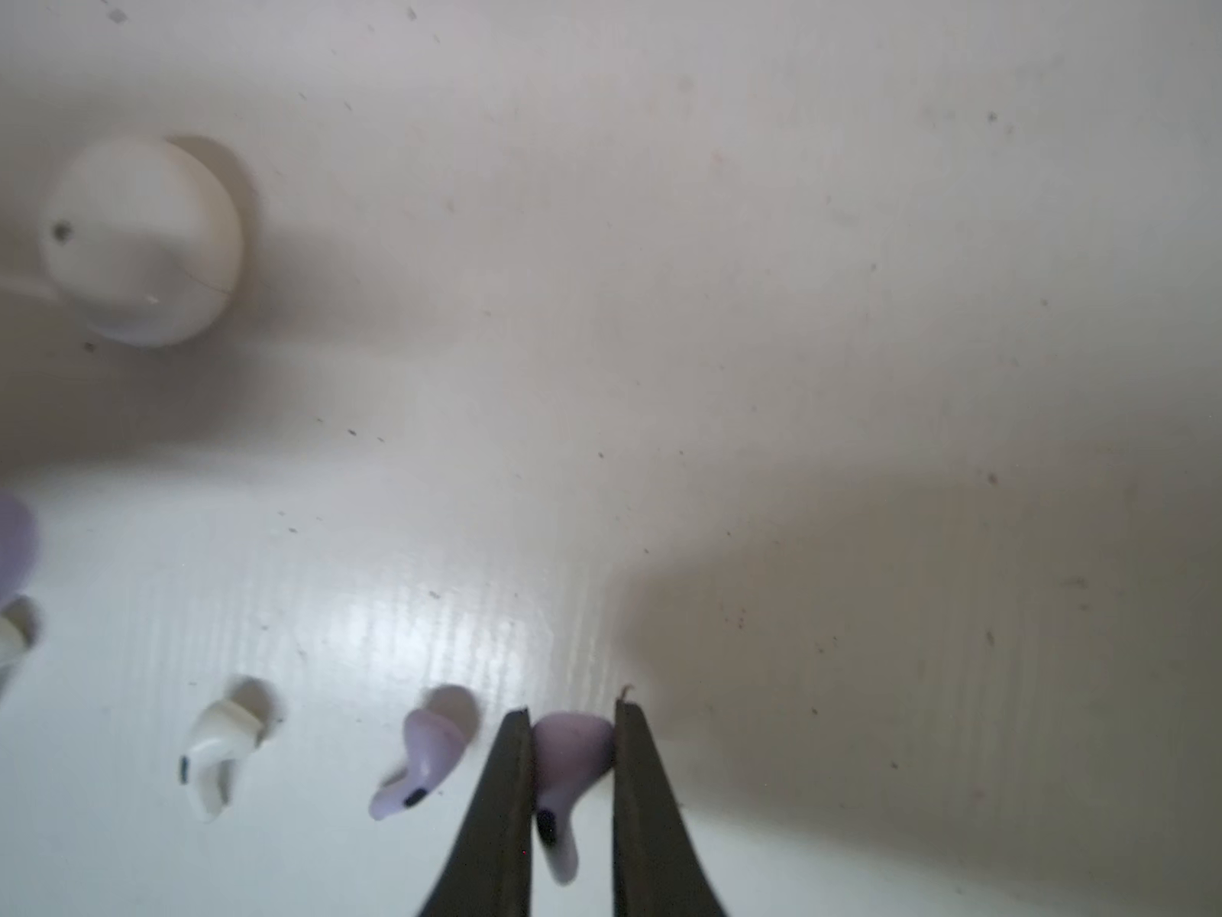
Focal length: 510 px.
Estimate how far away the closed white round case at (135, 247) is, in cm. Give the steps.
Real size ≈ 4.8 cm
Edge pixels: (73, 310), (211, 172)
Size in the image = √((211 - 73)² + (310 - 172)²) = 195 px
Distance = focal length · real size / size in the image = 510 · 4.8 / 195 = 12.6 cm
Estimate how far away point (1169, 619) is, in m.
0.113
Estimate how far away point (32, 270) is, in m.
0.151
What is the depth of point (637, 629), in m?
0.128
